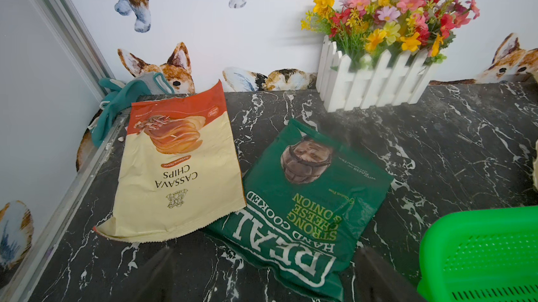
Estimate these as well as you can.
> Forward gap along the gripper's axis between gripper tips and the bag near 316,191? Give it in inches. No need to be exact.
7in
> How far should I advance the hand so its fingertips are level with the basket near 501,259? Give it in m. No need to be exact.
0.09m
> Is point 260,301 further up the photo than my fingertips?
no
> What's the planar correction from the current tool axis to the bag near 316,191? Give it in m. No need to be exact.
0.07m right, then 0.11m down
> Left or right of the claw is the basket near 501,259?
right
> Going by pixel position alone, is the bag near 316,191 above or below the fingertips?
above
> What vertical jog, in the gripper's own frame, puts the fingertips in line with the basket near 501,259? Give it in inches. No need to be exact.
5in down
